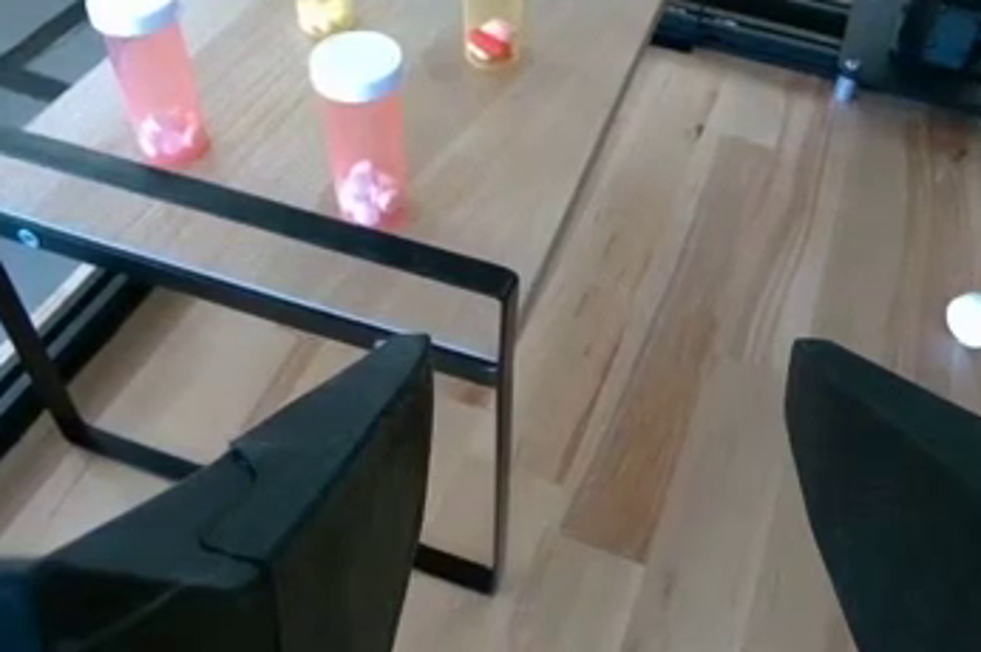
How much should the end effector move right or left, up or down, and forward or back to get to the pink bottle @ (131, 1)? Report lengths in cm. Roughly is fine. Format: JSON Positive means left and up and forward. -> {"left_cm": 14, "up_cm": 2, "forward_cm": 19}
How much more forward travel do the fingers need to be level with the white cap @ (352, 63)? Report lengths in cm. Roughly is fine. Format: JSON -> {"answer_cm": 17}
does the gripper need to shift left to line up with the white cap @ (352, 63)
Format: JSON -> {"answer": true}
